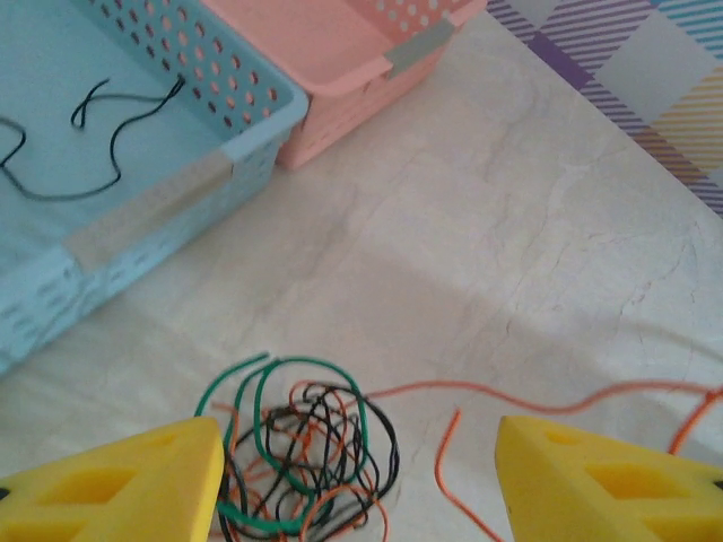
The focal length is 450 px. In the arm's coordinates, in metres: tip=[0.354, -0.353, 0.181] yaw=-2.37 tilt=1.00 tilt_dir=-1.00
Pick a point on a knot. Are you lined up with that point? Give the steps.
Knot: at (299, 453)
Where the gripper would land if lowered vertically: (262, 488)
Offset right in the image ≈ 0.018 m
Offset up in the image ≈ 0.017 m
Image right, in the arm's axes = (cos(yaw), sin(yaw)) = (cos(-2.37), sin(-2.37)) = (-0.717, -0.697)
Image up, in the arm's axes = (-sin(yaw), cos(yaw)) = (0.697, -0.717)
Move = offset right * image right + offset up * image up = 0.018 * (-0.717, -0.697) + 0.017 * (0.697, -0.717) = (-0.001, -0.025) m
Goal = tip + move = (0.354, -0.353) + (-0.001, -0.025) = (0.353, -0.378) m
Length of the move = sqrt((-0.001)^2 + (-0.025)^2) = 0.025 m
Lined up (within 0.02 m)? 0.025 >= 0.02, so no
